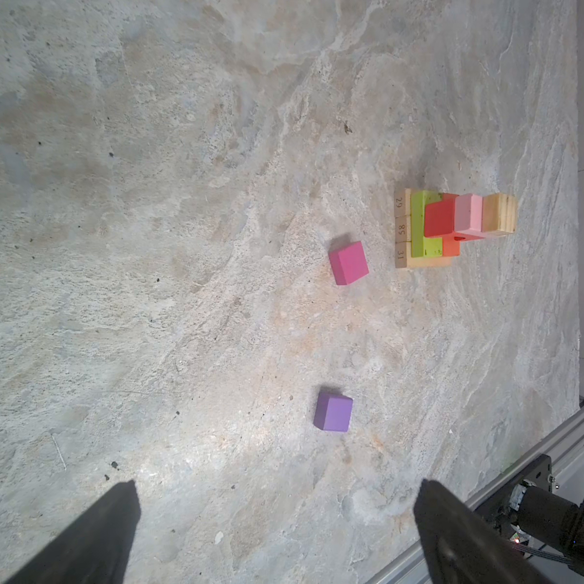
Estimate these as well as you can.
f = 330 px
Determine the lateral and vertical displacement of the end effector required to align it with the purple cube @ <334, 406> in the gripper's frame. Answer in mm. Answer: The gripper should go 54 millimetres to the right and 117 millimetres down.
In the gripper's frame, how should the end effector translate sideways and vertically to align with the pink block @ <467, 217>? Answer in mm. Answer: Aligning the claw with the pink block @ <467, 217> in the tool frame takes 170 millimetres to the right and 28 millimetres up.
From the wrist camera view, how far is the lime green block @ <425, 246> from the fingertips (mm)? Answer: Distance is 295 millimetres.
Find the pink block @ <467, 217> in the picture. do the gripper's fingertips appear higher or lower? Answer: The gripper's fingertips are lower in the picture.
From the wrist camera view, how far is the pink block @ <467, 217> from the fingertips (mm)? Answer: Distance is 285 millimetres.
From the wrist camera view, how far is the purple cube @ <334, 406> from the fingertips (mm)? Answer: Distance is 210 millimetres.
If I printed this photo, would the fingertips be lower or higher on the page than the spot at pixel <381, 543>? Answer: The fingertips are higher in the photo.
